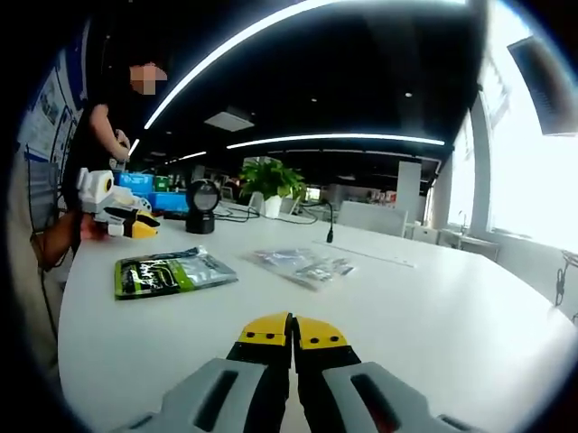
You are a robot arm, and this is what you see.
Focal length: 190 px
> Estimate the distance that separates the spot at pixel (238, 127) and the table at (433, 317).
477 centimeters
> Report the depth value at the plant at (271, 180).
93 centimeters
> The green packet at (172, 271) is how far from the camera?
19 centimeters
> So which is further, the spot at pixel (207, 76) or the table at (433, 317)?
The spot at pixel (207, 76)
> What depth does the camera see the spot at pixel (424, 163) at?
429 centimeters
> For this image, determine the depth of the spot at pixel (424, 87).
174 centimeters
